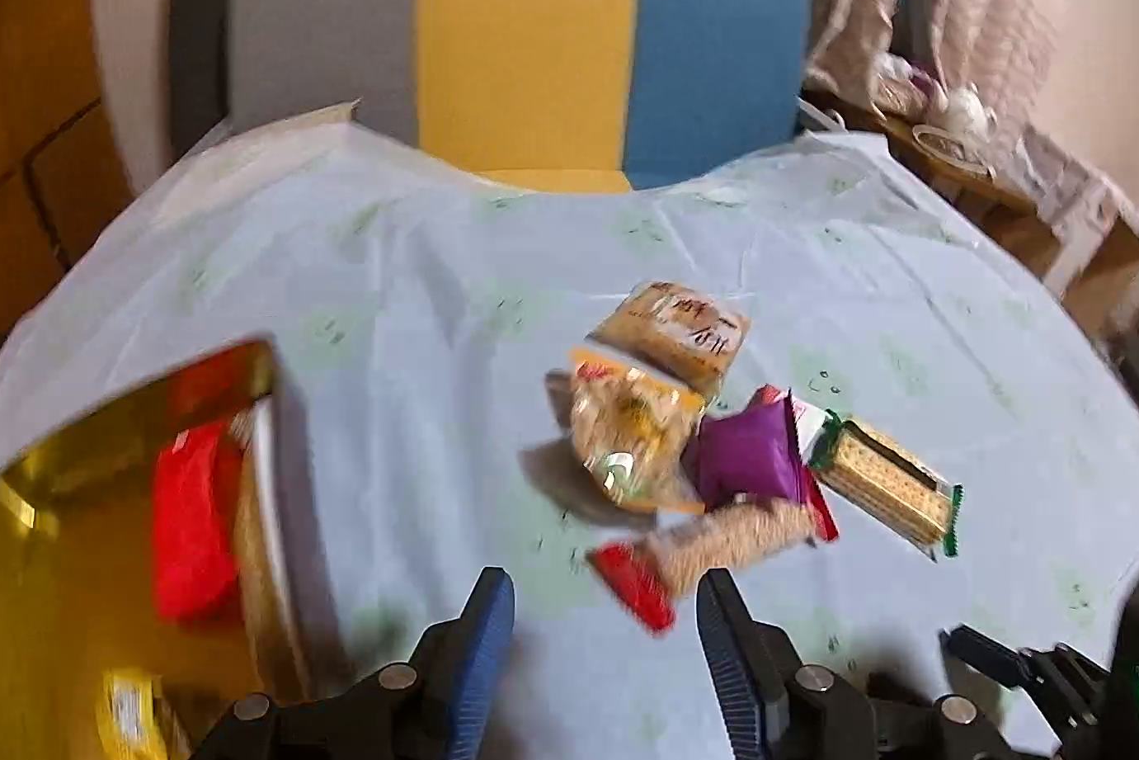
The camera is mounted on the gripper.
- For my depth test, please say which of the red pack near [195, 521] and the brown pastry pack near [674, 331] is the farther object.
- the brown pastry pack
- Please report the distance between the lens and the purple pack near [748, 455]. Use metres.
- roughly 0.223 metres
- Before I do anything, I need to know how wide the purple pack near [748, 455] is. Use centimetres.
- roughly 4.8 centimetres
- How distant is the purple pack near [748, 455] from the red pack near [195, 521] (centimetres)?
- roughly 26.9 centimetres
